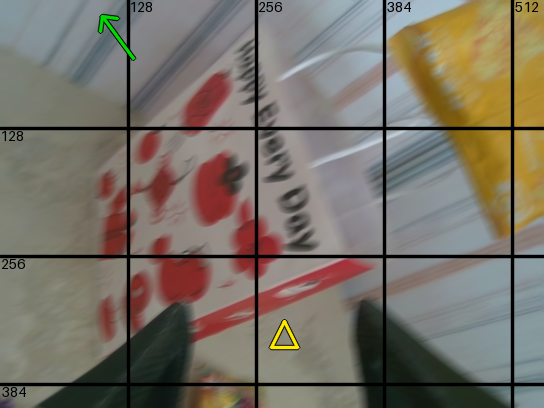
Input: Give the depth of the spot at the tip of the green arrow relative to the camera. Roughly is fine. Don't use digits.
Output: thirty-nine centimetres
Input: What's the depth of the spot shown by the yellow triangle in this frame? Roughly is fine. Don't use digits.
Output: fifty-three centimetres
